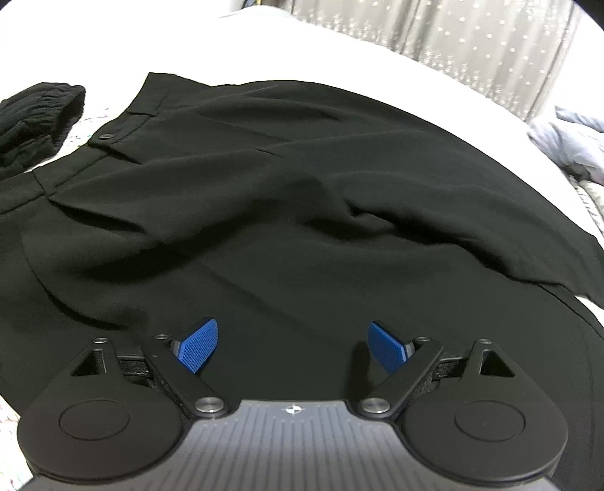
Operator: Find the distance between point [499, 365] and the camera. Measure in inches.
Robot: 2.8 inches
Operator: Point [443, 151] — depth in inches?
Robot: 11.5 inches
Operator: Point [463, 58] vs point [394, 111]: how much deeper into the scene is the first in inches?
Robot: 40.8 inches
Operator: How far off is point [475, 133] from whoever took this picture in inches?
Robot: 17.1 inches
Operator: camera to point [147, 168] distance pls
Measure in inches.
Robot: 6.4 inches
